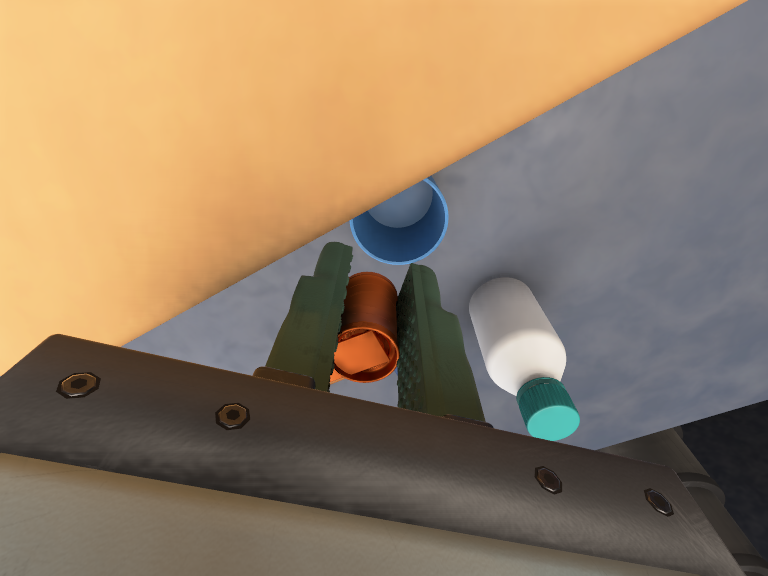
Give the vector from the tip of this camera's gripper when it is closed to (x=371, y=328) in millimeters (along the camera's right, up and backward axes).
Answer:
(0, -17, 32)

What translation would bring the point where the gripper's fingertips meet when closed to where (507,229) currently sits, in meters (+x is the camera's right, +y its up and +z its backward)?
(0.099, 0.041, -0.153)

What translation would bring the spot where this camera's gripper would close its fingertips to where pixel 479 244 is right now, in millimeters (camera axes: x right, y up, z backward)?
(79, 30, -160)

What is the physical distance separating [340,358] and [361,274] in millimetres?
35

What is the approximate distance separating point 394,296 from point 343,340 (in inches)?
1.31

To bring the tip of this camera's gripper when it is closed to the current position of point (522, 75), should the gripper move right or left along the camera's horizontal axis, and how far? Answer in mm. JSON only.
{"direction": "right", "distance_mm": 31}

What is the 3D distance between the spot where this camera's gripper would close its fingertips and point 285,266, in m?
0.19

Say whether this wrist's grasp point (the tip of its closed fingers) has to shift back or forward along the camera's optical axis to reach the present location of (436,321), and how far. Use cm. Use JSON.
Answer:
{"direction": "back", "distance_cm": 3.6}

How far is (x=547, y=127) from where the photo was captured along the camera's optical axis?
0.27m

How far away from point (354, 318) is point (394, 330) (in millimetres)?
14

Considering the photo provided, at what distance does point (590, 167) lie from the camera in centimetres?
28.1

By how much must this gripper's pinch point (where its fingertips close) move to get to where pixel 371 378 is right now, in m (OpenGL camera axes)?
(-0.001, -0.035, 0.020)

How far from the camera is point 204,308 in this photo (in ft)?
1.14

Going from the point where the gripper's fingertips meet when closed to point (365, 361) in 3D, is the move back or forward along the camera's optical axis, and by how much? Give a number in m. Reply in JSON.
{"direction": "back", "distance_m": 0.023}

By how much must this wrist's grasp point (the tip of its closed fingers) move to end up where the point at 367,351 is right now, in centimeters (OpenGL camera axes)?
(-0.2, -2.5, 2.5)

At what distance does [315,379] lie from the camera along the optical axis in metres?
0.09

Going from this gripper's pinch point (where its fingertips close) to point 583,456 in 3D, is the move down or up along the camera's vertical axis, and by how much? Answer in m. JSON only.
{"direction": "down", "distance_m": 0.035}

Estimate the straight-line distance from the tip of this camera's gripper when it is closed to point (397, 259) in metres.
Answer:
0.10

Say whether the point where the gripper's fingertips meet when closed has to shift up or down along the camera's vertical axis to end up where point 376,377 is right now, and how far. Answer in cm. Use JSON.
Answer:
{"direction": "down", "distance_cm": 3.5}

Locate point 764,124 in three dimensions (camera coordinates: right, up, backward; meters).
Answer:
(0.256, 0.110, -0.265)
